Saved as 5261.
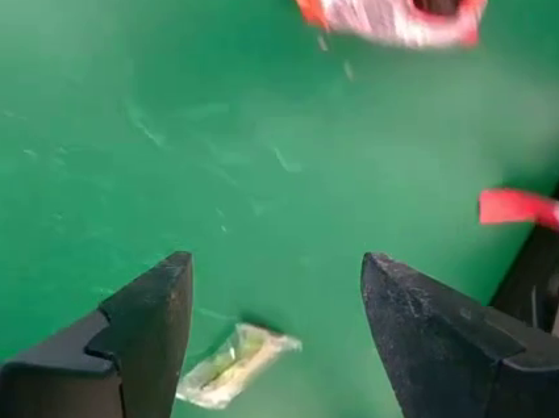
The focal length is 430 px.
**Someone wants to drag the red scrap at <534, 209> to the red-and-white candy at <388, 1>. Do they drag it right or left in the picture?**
left

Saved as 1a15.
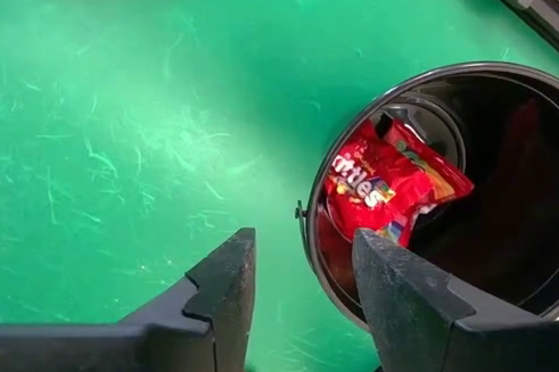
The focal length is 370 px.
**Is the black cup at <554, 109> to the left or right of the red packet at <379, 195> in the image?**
right

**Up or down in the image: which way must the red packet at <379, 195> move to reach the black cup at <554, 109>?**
up

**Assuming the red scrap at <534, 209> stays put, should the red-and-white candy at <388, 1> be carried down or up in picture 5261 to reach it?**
down

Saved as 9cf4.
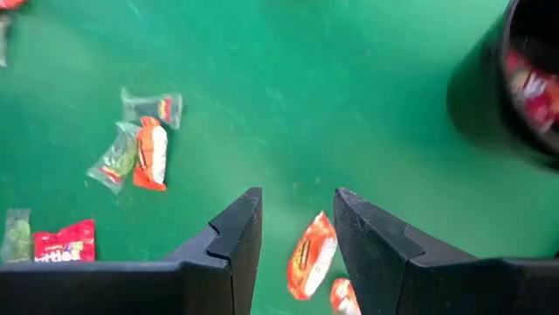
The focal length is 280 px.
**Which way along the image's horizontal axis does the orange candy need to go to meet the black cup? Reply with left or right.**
right

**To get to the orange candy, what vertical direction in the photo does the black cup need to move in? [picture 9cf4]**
down

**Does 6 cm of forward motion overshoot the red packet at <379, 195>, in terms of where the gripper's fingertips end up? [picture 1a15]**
nope

